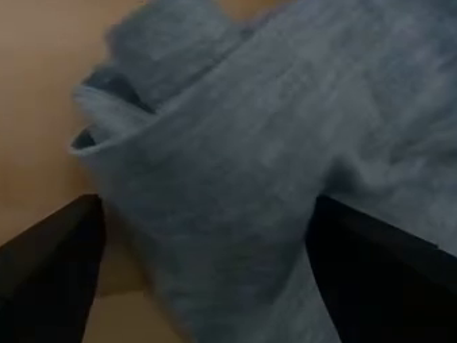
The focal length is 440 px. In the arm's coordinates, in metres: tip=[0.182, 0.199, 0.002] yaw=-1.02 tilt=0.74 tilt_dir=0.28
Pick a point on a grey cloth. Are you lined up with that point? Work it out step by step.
Grey cloth: pixel (398, 97)
Spot straight below the gripper: (208, 217)
Error right in the image ~ 0.056 m
Error up in the image ~ 0.036 m
Image right, in the arm's axes = (cos(yaw), sin(yaw)) = (cos(-1.02), sin(-1.02)) = (0.523, -0.852)
Image up, in the arm's axes = (-sin(yaw), cos(yaw)) = (0.852, 0.523)
Move = error right * image right + error up * image up = 0.056 * (0.523, -0.852) + 0.036 * (0.852, 0.523) = (0.060, -0.029) m
New position = tip + move = (0.182, 0.199) + (0.060, -0.029) = (0.242, 0.170) m
Length of the move = sqrt(0.060**2 + (-0.029)**2) = 0.067 m
Lined up (within 0.02 m)? 0.067 >= 0.02, so no
